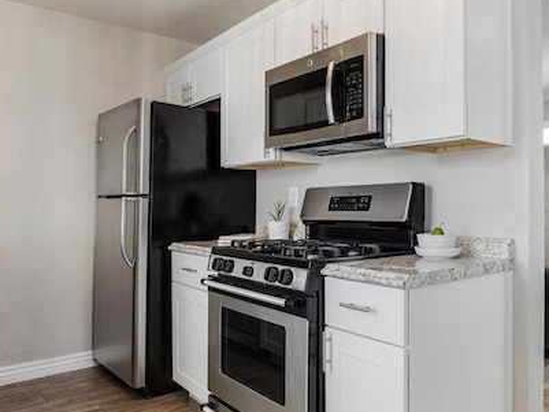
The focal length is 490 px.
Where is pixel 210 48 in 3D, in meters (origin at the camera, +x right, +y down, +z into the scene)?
(-0.41, -1.03, 3.31)

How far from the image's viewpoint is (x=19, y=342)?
351 centimetres

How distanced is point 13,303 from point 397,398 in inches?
114

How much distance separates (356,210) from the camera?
2.44 metres

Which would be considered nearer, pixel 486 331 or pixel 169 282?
pixel 486 331

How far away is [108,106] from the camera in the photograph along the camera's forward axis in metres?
3.83

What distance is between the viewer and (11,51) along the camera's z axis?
354cm

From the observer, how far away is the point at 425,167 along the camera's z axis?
2.22 m

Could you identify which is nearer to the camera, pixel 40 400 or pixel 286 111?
pixel 286 111

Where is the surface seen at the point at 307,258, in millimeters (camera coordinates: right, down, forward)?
(129, 198, 1854)

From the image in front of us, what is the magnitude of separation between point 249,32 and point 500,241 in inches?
73.7

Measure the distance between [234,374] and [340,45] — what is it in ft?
5.04

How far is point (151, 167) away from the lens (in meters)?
3.01

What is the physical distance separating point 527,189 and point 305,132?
1049 mm

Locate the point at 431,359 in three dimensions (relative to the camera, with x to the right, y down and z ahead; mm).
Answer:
(516, 503, 1542)

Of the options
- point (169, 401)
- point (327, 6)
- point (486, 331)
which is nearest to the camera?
point (486, 331)

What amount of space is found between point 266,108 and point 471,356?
1.62 m

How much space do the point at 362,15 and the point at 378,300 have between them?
4.16 feet

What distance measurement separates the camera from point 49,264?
3610mm

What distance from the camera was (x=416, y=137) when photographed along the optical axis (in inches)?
73.4

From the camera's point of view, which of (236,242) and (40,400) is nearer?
(236,242)

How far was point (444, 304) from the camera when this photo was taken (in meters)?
1.59

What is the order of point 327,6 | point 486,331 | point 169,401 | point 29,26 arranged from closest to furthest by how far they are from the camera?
point 486,331, point 327,6, point 169,401, point 29,26
